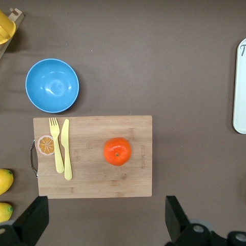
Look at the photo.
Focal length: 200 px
Question: Where along the depth axis is pixel (2, 77), counting from the camera? (in centimetres)
Answer: ~54.1 cm

Question: In this picture, how far from the camera is the board @ (103, 182)? (in centimetres)
Answer: ~56.8 cm

Question: What's the range from the camera to pixel (126, 19)? (in centimetres)
Answer: ~53.4 cm

Question: How far away does pixel (47, 112) sit from the point where this was shot? (in centimetres)
Answer: ~55.6 cm

Question: Can you estimate how far pixel (139, 153) is from the board @ (103, 182)? (in centimetres)
Answer: ~13.5 cm

